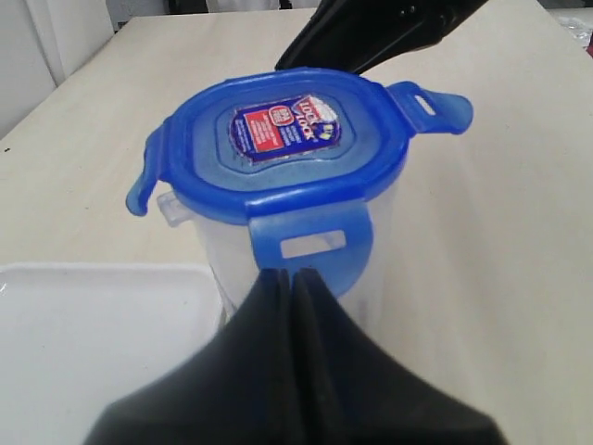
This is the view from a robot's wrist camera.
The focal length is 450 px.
Query: quick q: the spot at (109,376) farther from cam than the spot at (559,236)? Reply YES or NO.
Result: NO
Query: If you measured from the camera, how much farther would the spot at (510,411) be than the spot at (200,369), in cm? Leave out the unit.
Result: 17.2
Query: The spot at (582,398) or the spot at (297,83), which one's closer?
Result: spot at (297,83)
Query: From where this photo was taken, how far away is the spot at (393,341), in cm? Leave out the unit.
Result: 28.1
